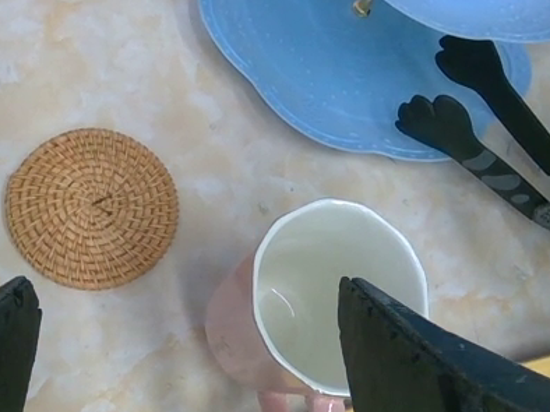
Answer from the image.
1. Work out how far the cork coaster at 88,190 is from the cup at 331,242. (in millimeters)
About 144 mm.
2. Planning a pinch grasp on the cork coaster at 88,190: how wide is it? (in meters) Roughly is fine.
roughly 0.10 m
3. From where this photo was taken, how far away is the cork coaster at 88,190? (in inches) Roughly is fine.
It's roughly 14 in from the lens.
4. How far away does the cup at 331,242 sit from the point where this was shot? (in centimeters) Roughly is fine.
Around 29 cm.
